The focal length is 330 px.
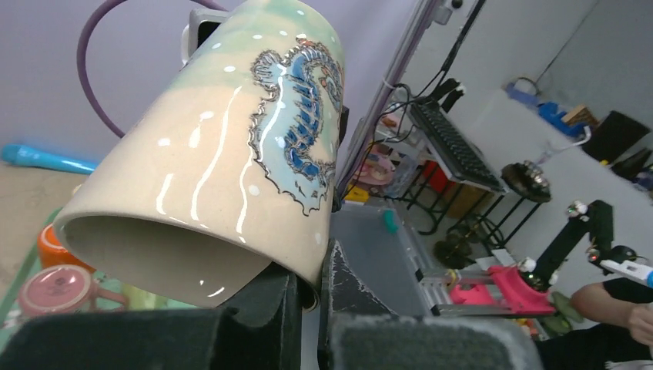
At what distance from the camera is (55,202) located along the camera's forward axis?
2.324 ft

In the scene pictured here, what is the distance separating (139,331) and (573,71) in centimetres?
325.9

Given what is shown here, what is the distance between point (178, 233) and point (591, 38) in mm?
3257

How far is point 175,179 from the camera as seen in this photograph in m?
0.10

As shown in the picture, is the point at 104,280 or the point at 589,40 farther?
the point at 589,40

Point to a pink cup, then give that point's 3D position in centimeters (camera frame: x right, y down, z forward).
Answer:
(54, 287), at (-40.4, 14.4, 47.7)

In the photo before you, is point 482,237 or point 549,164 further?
point 482,237

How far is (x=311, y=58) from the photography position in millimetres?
158

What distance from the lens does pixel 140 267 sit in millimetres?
138

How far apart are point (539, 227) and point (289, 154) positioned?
2664 millimetres

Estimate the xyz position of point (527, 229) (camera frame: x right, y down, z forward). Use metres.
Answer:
(1.424, 0.300, 2.384)

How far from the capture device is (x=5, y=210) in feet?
2.15

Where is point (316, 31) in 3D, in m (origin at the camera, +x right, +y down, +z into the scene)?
(-0.008, -0.081, 0.173)

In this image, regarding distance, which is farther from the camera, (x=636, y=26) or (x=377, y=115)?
(x=636, y=26)

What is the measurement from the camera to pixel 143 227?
13.9cm

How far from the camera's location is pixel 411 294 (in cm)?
87.5

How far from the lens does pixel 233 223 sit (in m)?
0.09

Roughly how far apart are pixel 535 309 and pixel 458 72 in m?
2.14
